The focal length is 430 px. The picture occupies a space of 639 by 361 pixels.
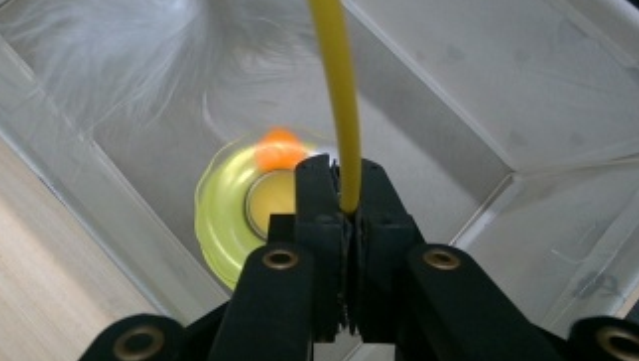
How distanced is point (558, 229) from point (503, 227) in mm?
78

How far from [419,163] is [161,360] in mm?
367

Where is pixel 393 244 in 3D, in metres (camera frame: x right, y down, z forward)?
(0.014, 0.012, 0.081)

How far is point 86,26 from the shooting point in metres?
0.385

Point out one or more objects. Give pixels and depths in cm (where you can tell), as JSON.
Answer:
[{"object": "white feather", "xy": [124, 36], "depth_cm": 38.8}, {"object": "thin yellow flexible wand", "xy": [328, 54]}]

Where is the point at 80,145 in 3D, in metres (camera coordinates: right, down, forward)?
(-0.211, -0.031, 0.368)

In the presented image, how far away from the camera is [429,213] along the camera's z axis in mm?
396

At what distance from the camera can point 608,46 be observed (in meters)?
0.258

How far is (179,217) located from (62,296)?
116 mm

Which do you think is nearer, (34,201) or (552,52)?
(552,52)

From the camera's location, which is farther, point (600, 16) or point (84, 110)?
point (84, 110)

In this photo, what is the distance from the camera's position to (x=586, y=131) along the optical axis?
31.4cm

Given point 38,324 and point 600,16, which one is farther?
point 38,324

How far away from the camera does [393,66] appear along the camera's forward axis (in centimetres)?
41.2

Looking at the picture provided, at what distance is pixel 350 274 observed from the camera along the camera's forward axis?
3.48 inches

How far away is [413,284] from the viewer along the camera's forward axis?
0.231ft

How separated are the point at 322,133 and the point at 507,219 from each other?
0.175m

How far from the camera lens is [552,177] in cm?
36.0
